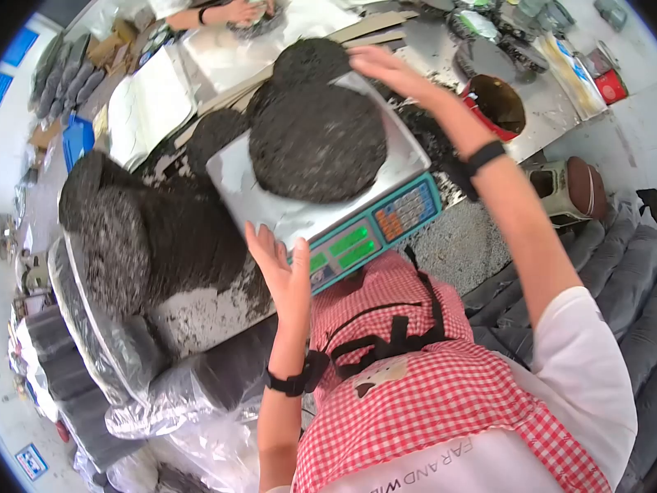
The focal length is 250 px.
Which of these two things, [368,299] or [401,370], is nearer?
[401,370]

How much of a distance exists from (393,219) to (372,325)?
18.6cm

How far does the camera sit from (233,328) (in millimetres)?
659

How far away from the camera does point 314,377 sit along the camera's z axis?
0.354 metres

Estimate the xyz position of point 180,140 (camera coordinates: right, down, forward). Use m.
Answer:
(-0.461, -0.333, 0.643)

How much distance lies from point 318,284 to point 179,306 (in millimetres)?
500

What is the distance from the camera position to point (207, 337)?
66.8 centimetres

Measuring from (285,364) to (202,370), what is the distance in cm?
48.1

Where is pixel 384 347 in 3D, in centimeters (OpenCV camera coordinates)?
(7.4, 13.4, 31.4)

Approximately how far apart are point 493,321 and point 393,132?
93.6cm

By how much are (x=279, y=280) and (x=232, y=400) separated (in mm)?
544

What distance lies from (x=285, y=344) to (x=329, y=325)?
0.170m

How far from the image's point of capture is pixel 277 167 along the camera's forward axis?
32.5 centimetres

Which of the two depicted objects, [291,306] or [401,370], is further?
[291,306]

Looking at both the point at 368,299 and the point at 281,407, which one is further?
the point at 368,299

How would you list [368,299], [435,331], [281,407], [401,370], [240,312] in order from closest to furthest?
[401,370] → [281,407] → [435,331] → [368,299] → [240,312]

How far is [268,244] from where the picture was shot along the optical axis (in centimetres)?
37.5

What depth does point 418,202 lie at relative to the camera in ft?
1.396

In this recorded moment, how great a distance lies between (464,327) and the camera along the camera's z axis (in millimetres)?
367

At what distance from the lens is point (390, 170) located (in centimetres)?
39.0

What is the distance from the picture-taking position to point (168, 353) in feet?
2.229

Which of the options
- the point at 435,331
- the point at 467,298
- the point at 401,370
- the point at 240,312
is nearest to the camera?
the point at 401,370

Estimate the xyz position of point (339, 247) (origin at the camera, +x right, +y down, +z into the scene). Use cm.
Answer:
(2.0, 0.2, 43.8)
